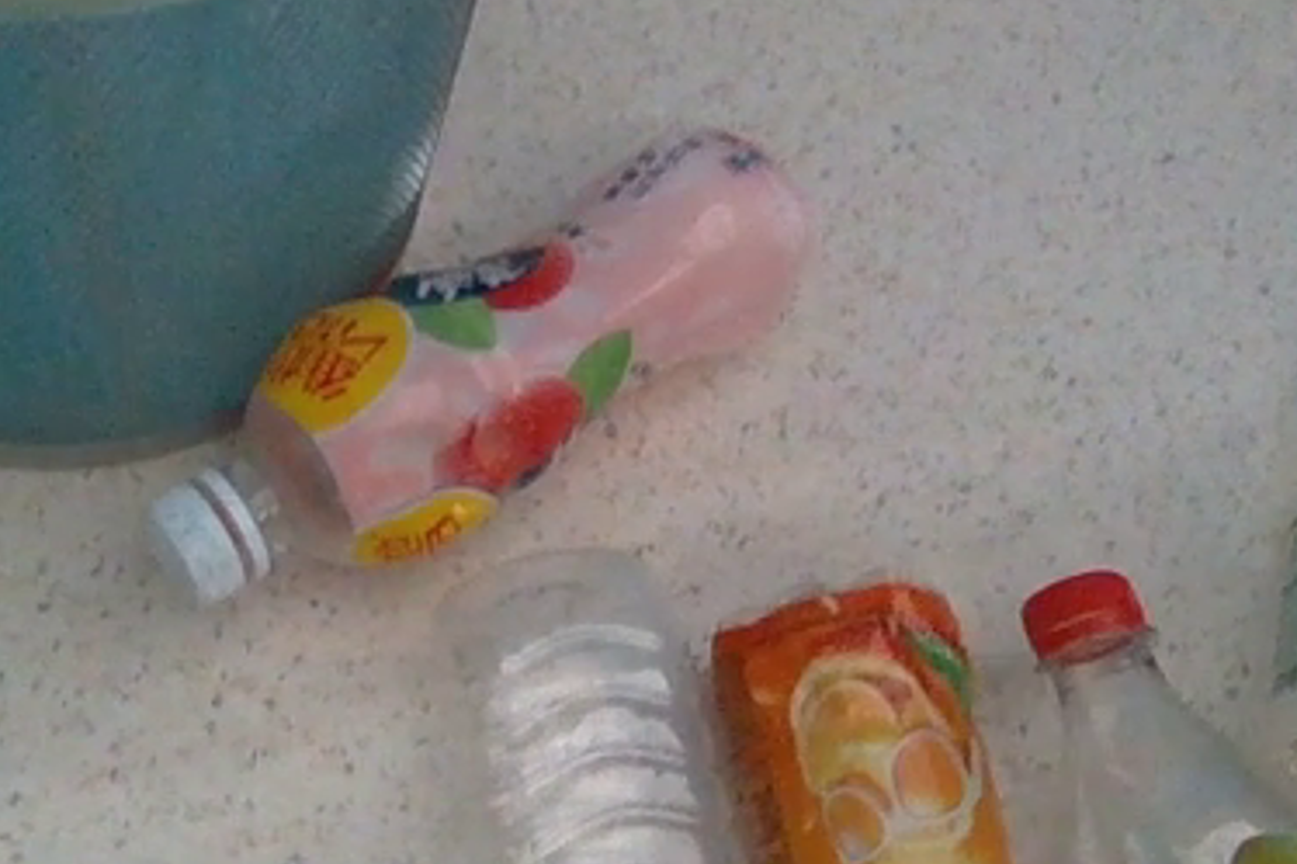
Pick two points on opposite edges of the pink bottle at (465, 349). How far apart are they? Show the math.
Actual size ≈ 6.1 cm
Opposite edges: (426, 271), (529, 479)
Size in pixels = √((529 − 426)² + (479 − 271)²) = 232 px
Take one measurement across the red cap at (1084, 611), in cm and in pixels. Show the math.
Actual size ≈ 3.0 cm
Opposite edges: (1029, 631), (1137, 593)
Size in pixels = √((1137 − 1029)² + (631 − 593)²) = 114 px
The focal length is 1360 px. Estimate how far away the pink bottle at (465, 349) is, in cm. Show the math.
Depth = focal length × actual size ÷ size in pixels = 1360 × 6.1 ÷ 232 = 35.8 cm
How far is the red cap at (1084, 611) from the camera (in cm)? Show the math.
Depth = focal length × actual size ÷ size in pixels = 1360 × 3.0 ÷ 114 = 35.8 cm
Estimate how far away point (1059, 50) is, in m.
0.524
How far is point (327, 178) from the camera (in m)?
0.307
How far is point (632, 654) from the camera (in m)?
0.337
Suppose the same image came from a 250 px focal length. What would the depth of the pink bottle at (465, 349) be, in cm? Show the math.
Depth = focal length × actual size ÷ size in pixels = 250 × 6.1 ÷ 232 = 6.6 cm
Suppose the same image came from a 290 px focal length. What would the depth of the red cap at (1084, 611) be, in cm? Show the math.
Depth = focal length × actual size ÷ size in pixels = 290 × 3.0 ÷ 114 = 7.6 cm
